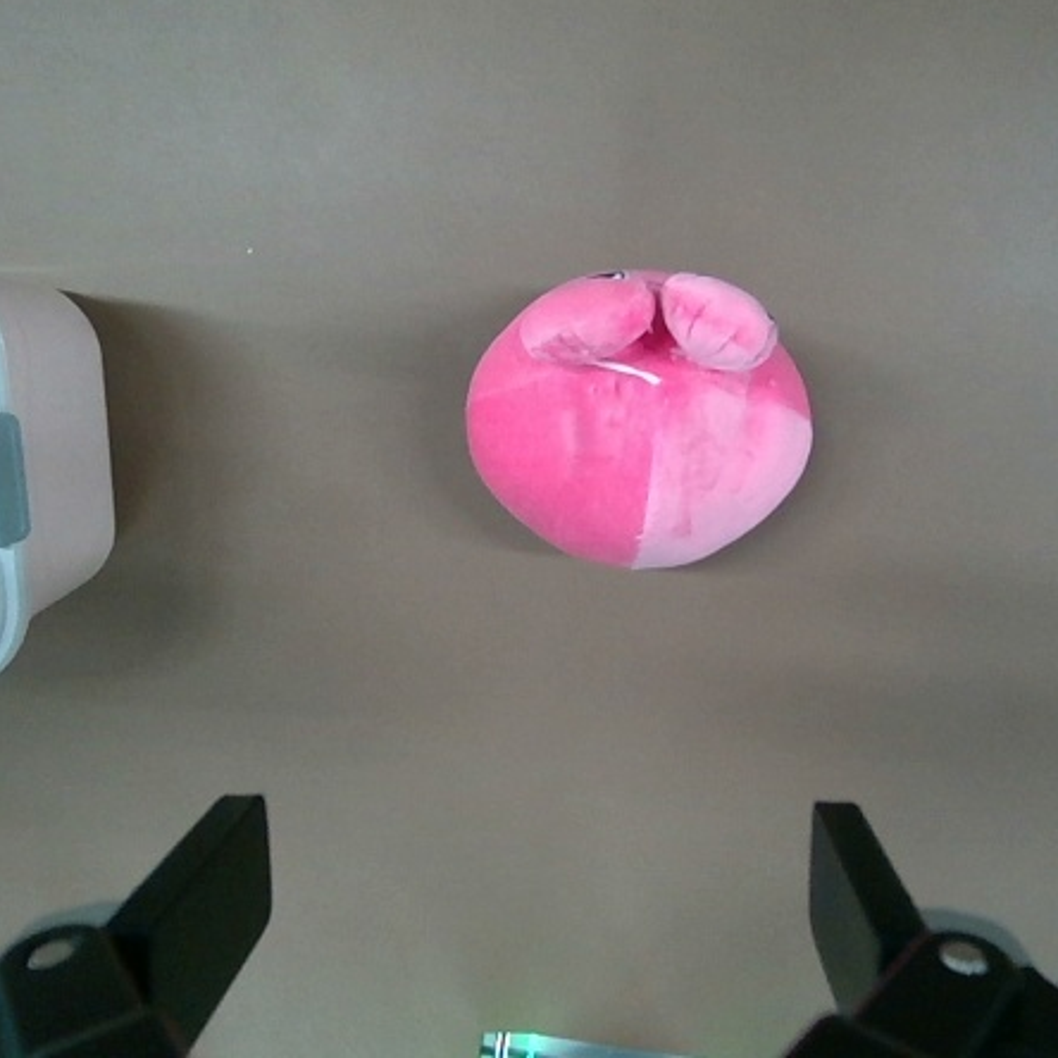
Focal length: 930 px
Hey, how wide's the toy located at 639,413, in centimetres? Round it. ~18 cm
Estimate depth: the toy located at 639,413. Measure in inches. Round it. ~17 in
